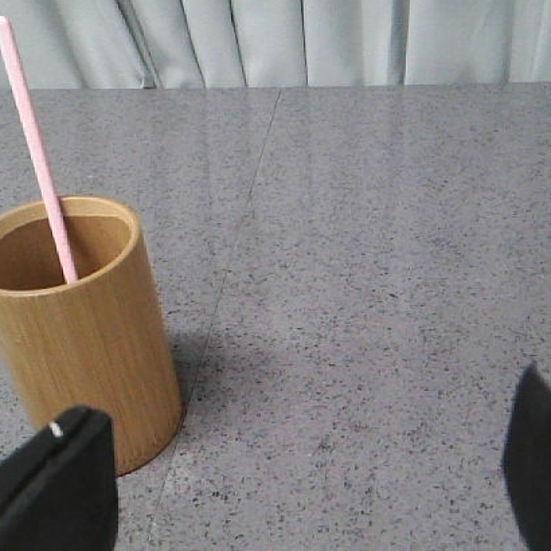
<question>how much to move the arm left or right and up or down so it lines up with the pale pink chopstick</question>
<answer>0.142 m to the left, then 0.067 m up.</answer>
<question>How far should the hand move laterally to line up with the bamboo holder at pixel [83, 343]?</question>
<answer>0.099 m to the left.</answer>
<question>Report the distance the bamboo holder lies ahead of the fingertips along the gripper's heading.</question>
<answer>0.172 m.</answer>
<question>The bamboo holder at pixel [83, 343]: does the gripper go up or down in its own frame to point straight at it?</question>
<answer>Down.</answer>
